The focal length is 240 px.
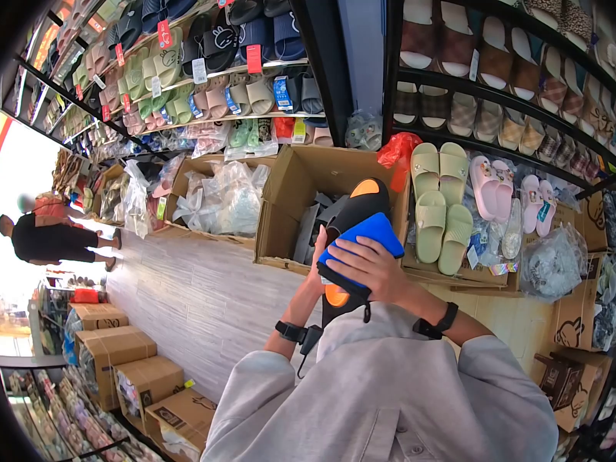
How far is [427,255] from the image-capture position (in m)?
0.709

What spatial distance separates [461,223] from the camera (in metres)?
0.632

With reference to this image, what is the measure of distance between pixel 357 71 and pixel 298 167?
19.54 inches

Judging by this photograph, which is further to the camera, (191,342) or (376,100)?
(191,342)

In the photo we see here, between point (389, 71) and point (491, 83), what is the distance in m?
0.289

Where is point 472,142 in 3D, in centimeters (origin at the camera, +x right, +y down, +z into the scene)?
(58.0, -32.4, 65.2)

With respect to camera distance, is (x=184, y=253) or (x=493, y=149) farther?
(x=184, y=253)

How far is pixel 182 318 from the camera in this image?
1.849 meters

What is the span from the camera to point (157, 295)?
197.7cm

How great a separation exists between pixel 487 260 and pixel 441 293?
82.6 cm

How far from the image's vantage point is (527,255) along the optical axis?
66.1 centimetres

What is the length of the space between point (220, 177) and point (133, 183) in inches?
30.41

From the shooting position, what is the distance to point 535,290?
1.962ft

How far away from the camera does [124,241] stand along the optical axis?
2.284 m

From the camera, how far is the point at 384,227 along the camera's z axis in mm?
400

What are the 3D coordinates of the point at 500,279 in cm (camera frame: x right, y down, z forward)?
(71.0, 17.7, 64.7)

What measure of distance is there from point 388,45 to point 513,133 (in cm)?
55.7

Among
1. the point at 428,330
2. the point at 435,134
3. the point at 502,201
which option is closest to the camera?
the point at 428,330

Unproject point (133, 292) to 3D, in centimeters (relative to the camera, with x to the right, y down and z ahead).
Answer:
(-198.9, 67.4, 207.4)

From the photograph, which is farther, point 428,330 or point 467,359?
point 428,330

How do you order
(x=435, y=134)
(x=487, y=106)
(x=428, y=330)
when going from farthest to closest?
(x=435, y=134), (x=487, y=106), (x=428, y=330)

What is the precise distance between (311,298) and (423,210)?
17.89 inches

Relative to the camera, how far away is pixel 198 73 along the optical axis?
1.950 ft
